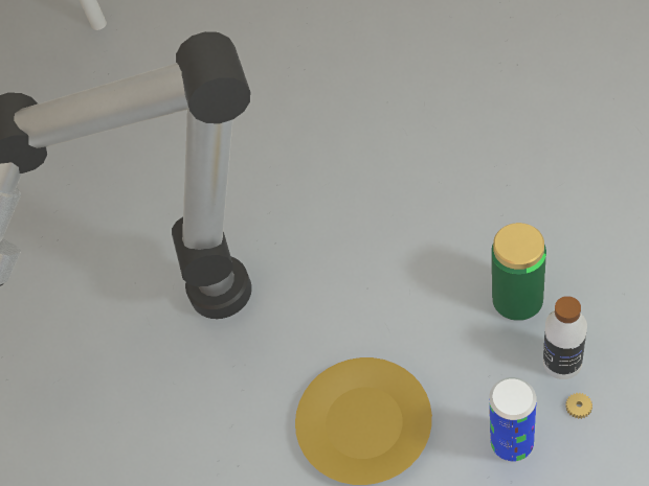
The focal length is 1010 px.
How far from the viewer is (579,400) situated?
4.184 ft

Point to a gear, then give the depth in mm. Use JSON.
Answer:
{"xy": [579, 410], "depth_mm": 1268}

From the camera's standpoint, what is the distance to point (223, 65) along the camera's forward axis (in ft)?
3.563

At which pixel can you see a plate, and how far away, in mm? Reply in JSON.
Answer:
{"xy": [363, 421], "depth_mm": 1307}

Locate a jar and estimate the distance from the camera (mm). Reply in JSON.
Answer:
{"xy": [518, 271], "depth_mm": 1256}

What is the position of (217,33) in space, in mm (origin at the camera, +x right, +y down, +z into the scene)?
(-119, -231, 1117)

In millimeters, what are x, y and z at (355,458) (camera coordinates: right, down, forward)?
(39, 273, 1281)

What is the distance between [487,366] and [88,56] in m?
0.909

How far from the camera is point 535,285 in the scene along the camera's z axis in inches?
50.79

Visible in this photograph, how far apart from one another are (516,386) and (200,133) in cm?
46.3

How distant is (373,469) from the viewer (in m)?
1.262

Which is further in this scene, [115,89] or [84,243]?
[84,243]

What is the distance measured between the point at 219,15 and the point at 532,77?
56.2 cm

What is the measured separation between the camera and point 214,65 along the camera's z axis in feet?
3.553

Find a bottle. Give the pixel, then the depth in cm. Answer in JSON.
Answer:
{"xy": [564, 339], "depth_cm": 121.9}

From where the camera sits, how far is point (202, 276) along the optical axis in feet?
4.412

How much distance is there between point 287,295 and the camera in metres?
1.436

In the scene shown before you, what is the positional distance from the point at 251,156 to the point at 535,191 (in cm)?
44.0

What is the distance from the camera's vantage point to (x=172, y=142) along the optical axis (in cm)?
162.9

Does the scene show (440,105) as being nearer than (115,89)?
No
